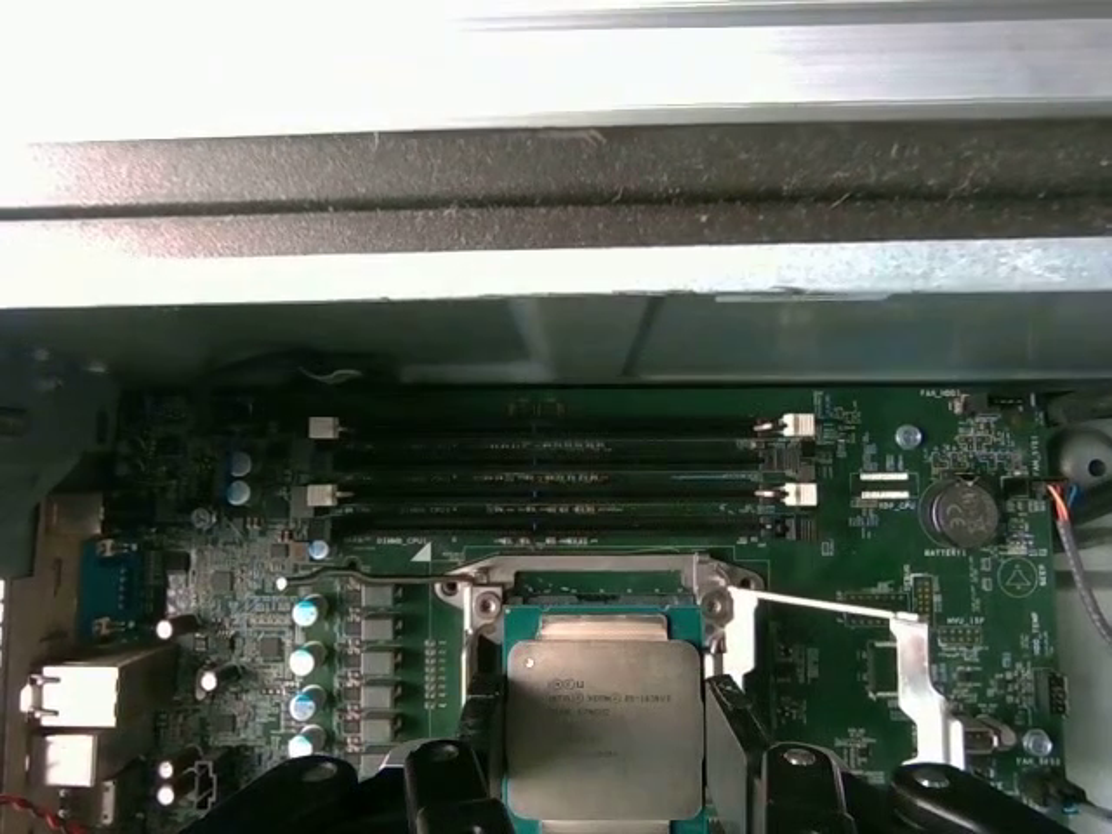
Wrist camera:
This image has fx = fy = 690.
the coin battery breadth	2.4 cm.
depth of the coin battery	21.0 cm.
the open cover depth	16.4 cm.
